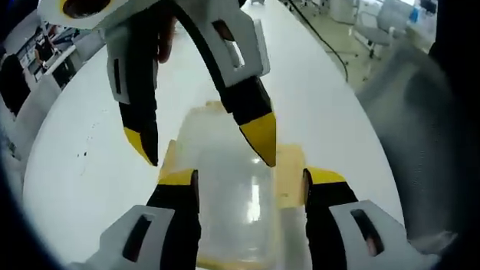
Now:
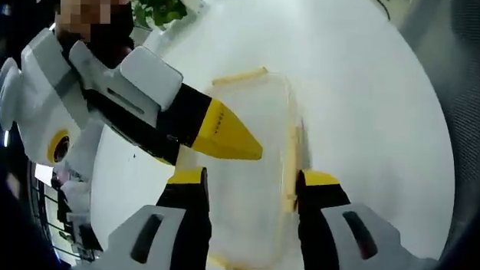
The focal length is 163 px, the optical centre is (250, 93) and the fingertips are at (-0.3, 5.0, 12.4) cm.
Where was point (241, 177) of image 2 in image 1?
[224, 182]
